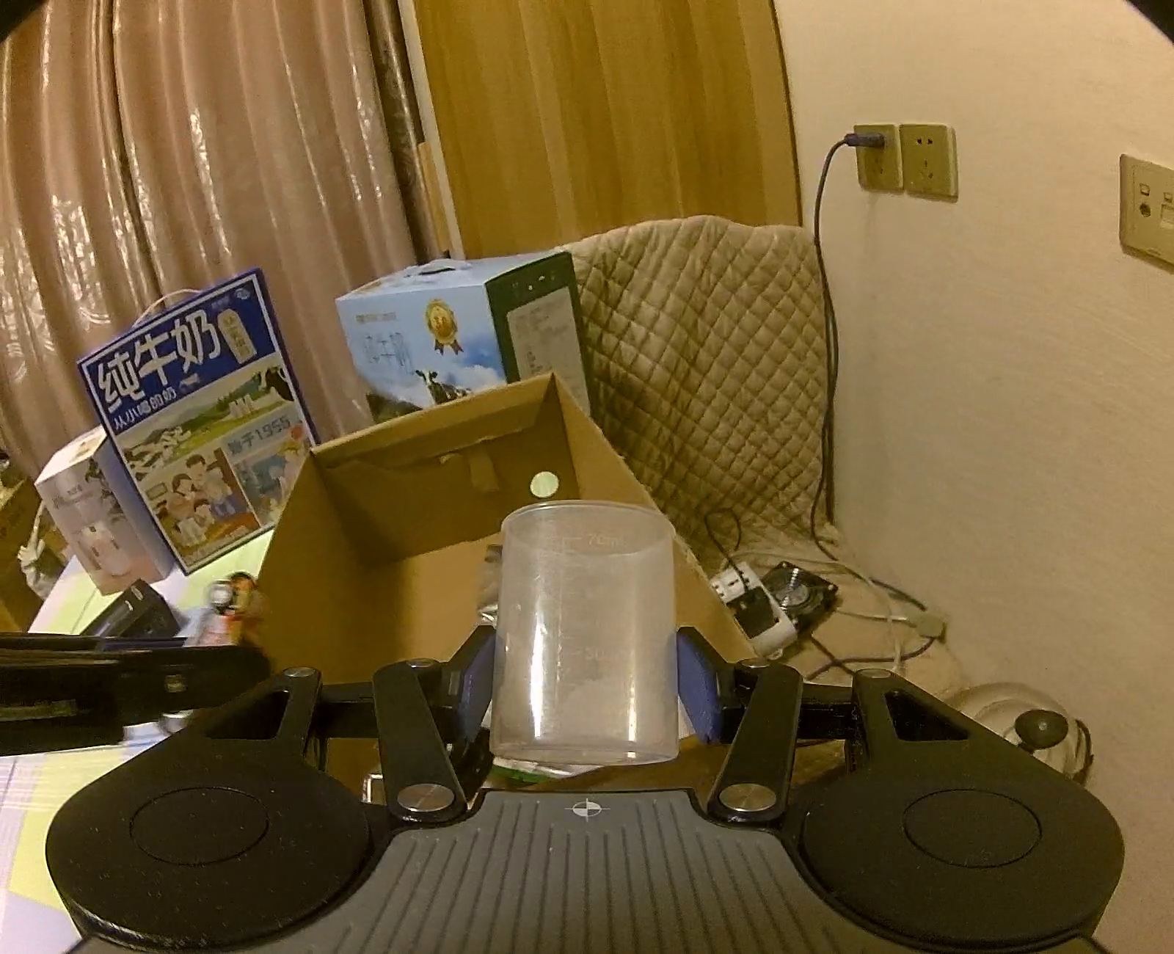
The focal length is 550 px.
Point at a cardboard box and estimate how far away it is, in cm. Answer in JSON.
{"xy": [385, 531], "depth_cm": 46.0}
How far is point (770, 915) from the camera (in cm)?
3.8
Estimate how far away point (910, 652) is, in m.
0.656
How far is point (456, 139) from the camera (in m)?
0.556
